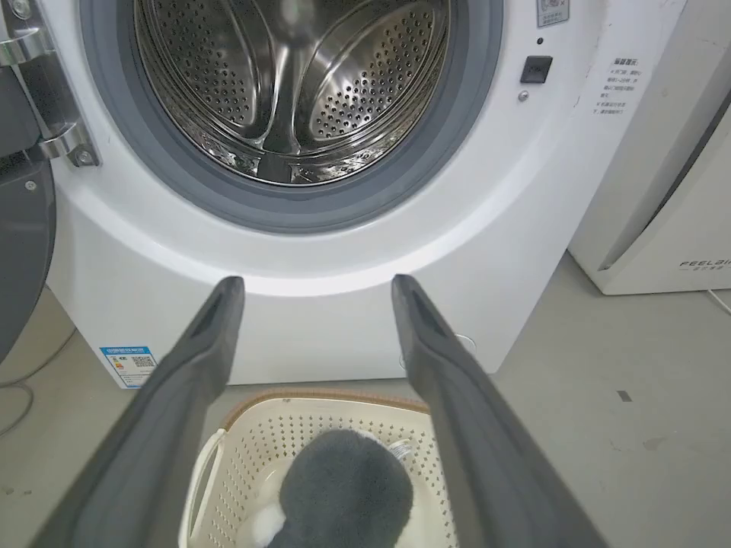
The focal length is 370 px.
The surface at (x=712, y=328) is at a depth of 30.7in.
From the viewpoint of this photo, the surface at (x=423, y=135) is 15.0in away.
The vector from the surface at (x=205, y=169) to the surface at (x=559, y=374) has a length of 25.8in.
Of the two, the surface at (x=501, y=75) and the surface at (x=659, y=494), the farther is the surface at (x=659, y=494).
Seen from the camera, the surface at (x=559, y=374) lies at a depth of 26.8in.
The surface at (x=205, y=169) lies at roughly 16.1in from the camera.
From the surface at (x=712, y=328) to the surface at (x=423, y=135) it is 30.9in.
